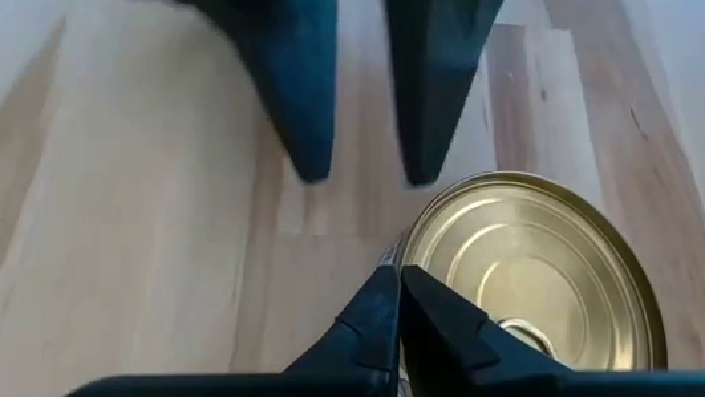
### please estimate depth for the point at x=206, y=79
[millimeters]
190 mm

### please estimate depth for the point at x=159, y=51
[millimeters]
195 mm

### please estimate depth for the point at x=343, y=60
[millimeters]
198 mm

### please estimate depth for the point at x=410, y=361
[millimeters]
90 mm

